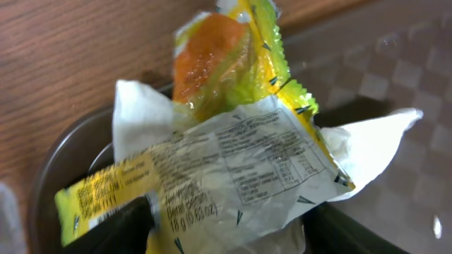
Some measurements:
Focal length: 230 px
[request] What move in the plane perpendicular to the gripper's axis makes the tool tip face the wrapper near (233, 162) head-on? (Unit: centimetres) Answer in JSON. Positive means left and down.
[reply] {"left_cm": -0.3, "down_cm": -2.0}
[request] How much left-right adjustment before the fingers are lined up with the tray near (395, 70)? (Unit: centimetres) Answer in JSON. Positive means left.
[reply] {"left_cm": -8.5}
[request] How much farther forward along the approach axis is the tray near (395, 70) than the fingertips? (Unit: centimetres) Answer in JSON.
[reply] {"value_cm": 4.4}
